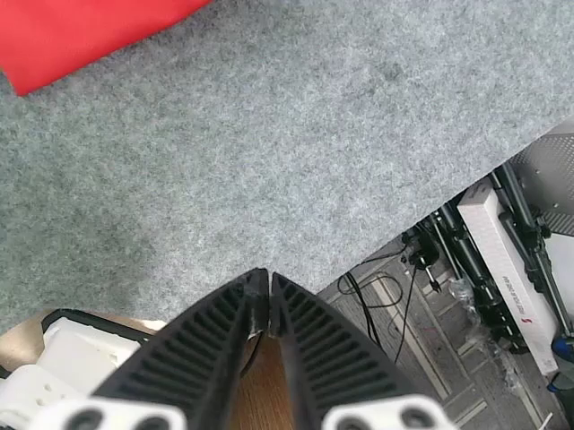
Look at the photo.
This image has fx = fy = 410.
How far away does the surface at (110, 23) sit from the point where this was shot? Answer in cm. 20.6 centimetres, roughly.
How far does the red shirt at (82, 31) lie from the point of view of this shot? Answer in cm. The red shirt at (82, 31) sits about 20.4 centimetres away.
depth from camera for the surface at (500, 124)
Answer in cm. Somewhere near 29.3 centimetres.
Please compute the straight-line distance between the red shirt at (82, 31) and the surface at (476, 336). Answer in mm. I get 1284 millimetres.
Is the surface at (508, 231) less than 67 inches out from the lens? yes
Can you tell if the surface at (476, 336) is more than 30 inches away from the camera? yes
